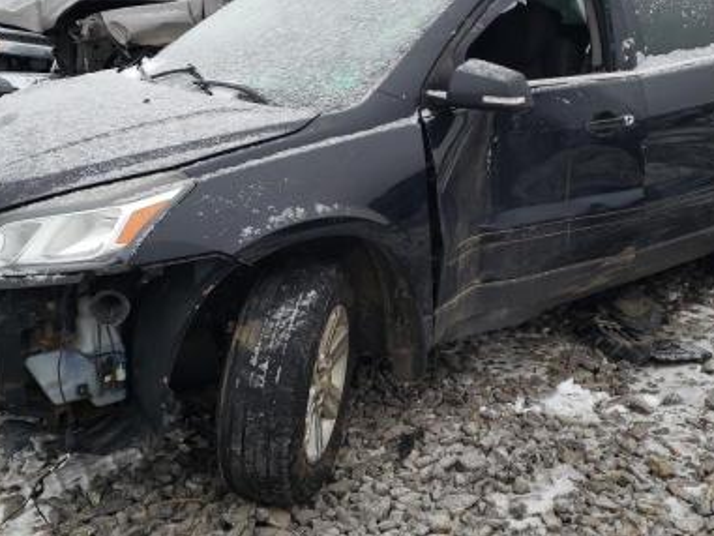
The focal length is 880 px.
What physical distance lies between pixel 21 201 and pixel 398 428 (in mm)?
1523

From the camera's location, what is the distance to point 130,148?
8.26 feet

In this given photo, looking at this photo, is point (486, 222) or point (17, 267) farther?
point (486, 222)

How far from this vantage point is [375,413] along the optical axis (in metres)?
3.30

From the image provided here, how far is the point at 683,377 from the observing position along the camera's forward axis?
140 inches

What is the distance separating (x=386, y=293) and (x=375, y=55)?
80 cm

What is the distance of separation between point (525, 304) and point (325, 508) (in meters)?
1.08

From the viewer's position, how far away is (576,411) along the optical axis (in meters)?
3.29

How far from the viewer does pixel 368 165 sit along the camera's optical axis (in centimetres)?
265

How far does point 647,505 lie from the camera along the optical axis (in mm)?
2756

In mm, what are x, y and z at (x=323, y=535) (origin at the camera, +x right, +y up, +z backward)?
(-97, -777, -2641)

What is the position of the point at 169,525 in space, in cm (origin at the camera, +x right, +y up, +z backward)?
(-55, -75, -267)

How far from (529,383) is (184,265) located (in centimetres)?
166

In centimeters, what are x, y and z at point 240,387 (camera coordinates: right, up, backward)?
(-32, -33, -248)

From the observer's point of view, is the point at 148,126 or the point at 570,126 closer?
the point at 148,126

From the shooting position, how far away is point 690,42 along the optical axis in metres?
3.60

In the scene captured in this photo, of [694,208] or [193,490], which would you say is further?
[694,208]

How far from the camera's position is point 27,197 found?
2392 millimetres

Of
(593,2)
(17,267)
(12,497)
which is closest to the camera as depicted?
(17,267)

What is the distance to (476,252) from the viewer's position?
3.02m

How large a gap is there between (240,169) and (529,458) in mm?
1396

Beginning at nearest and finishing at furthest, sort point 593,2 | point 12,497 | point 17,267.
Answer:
point 17,267 < point 12,497 < point 593,2

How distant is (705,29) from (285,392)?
247cm
